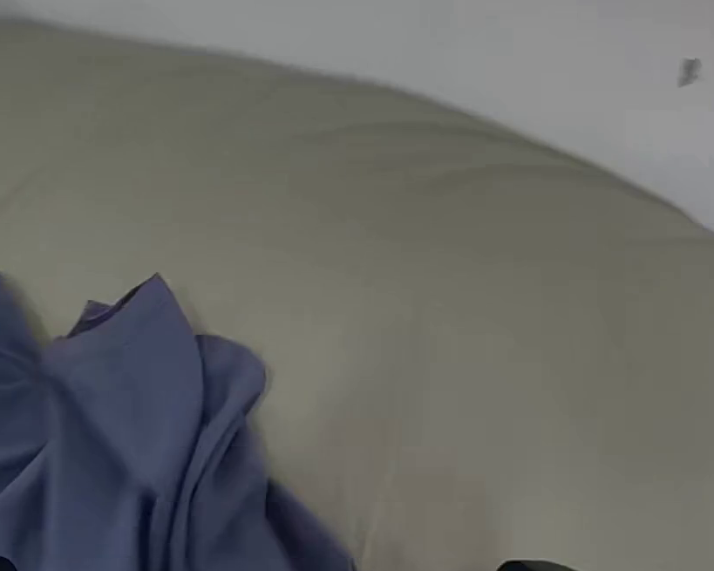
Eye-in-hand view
<question>Point [649, 294] is how far from the camera?
A: 0.737 meters
B: 0.431 meters</question>
<answer>B</answer>
<question>For this image, determine the depth of point [406, 520].
A: 0.117 meters
B: 0.228 meters</question>
<answer>B</answer>
<question>Given 0.1 meters, is point [261, 434] nearer the camera than that?
A: Yes
B: No</question>
<answer>B</answer>
<question>Is point [694, 274] more remote from the camera than point [24, 147]?
A: Yes
B: No</question>
<answer>A</answer>
